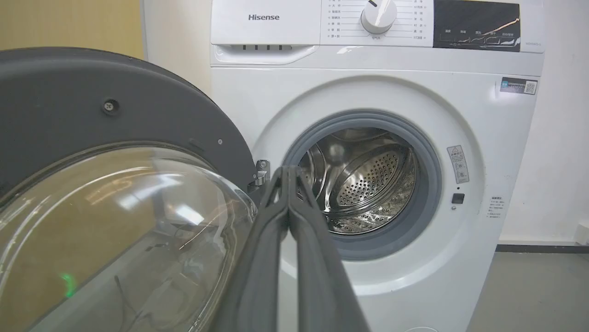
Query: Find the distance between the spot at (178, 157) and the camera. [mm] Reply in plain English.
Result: Seen from the camera, the spot at (178, 157) lies at a depth of 268 millimeters.
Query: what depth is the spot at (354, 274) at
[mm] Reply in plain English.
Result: The distance between the lens and the spot at (354, 274) is 533 millimeters.
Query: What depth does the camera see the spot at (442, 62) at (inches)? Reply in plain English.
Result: The camera sees the spot at (442, 62) at a depth of 15.0 inches.
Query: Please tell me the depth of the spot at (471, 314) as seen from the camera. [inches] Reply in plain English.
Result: Looking through the camera, the spot at (471, 314) is about 20.4 inches away.
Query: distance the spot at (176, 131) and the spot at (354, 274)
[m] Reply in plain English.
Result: In the real scene, the spot at (176, 131) and the spot at (354, 274) are separated by 0.494 meters, point to point.
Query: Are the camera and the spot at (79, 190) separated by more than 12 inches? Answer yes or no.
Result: no
